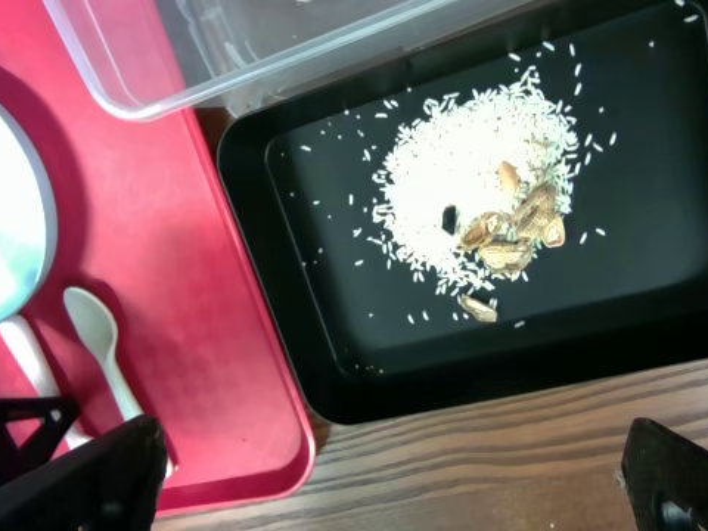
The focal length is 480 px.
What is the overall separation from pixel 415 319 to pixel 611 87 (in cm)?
17.0

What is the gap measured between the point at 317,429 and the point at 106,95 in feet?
0.800

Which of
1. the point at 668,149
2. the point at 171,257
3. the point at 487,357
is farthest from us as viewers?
the point at 171,257

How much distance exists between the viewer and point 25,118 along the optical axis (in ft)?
1.074

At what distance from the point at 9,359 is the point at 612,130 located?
0.450 m

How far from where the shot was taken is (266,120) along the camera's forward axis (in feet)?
0.889

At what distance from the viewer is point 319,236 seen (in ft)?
0.984

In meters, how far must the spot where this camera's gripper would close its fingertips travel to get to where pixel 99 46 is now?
0.198

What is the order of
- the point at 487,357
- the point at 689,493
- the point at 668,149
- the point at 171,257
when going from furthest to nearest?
the point at 171,257 → the point at 487,357 → the point at 668,149 → the point at 689,493

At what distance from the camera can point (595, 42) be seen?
23.5 cm

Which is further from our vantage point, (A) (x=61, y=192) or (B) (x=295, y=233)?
(A) (x=61, y=192)

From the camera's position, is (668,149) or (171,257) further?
(171,257)

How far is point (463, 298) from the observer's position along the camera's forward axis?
0.286 meters

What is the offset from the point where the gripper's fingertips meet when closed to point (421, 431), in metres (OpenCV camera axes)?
(0.038, 0.078, 0.228)

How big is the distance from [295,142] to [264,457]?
226 mm

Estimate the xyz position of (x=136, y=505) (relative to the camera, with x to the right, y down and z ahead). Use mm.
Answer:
(-39, 43, 89)

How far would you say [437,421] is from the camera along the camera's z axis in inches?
12.50

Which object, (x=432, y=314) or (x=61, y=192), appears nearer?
(x=432, y=314)

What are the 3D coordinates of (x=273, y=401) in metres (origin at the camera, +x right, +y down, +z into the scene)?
(-0.055, 0.095, 0.340)

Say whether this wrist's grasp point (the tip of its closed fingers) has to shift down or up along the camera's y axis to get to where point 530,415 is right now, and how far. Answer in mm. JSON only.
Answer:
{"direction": "down", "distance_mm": 62}

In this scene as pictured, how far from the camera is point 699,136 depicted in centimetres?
23.5

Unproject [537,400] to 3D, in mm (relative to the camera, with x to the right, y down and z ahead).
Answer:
(118, 86, 297)

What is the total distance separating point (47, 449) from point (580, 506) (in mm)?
358

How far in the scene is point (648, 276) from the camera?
259 millimetres

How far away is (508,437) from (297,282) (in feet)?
0.562

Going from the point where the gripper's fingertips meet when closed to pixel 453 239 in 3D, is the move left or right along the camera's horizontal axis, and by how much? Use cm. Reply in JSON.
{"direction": "right", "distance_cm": 5.1}

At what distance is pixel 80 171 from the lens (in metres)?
0.328
